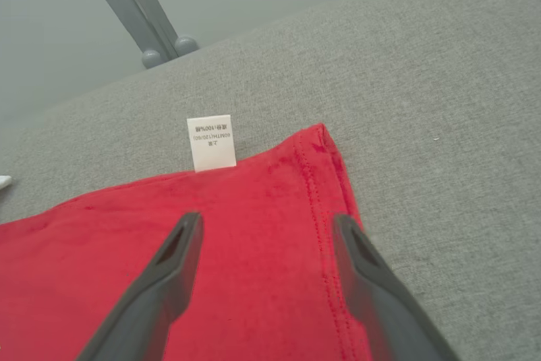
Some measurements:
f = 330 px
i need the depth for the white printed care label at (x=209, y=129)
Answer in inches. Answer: 7.5 inches
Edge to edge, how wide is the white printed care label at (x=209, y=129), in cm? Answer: 2.5 centimeters
